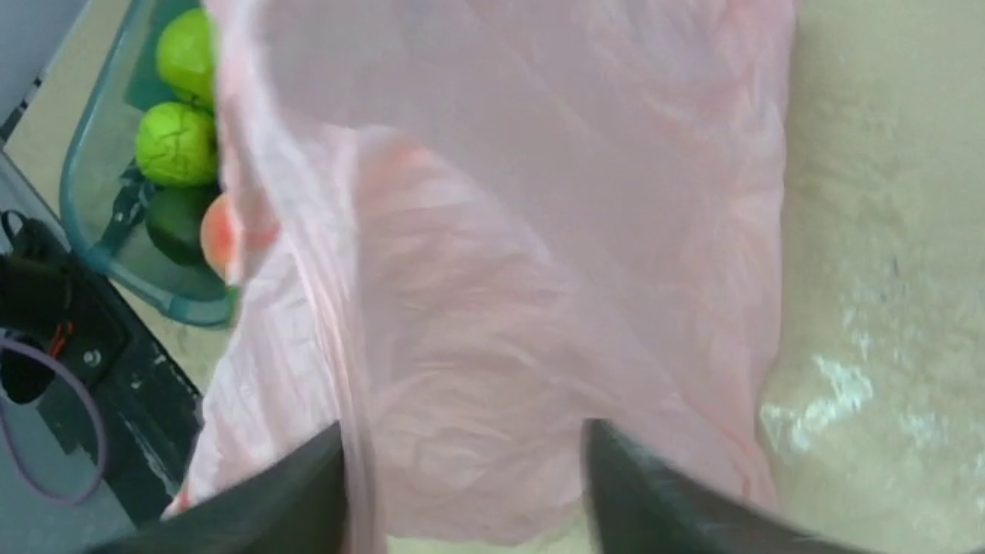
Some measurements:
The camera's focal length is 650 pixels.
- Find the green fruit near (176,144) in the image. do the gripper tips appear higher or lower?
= lower
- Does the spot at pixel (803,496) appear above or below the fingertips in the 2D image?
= below
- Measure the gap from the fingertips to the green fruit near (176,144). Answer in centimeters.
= 43.4
